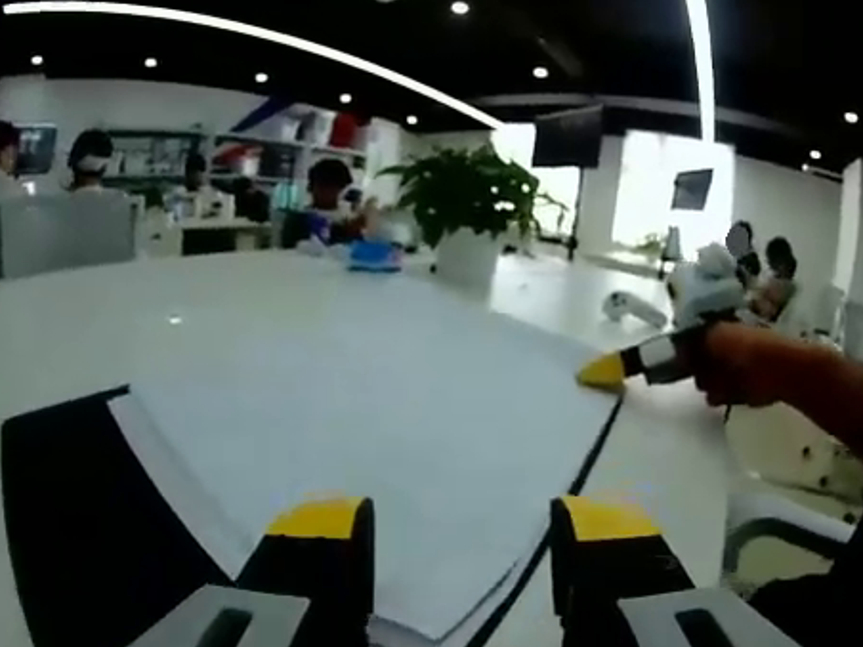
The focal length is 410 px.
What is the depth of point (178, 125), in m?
3.579
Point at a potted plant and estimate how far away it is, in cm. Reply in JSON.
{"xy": [464, 195], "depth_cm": 78.3}
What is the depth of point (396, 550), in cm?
16.2
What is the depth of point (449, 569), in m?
0.155
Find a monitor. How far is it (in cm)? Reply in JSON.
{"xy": [566, 134], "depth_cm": 204.5}
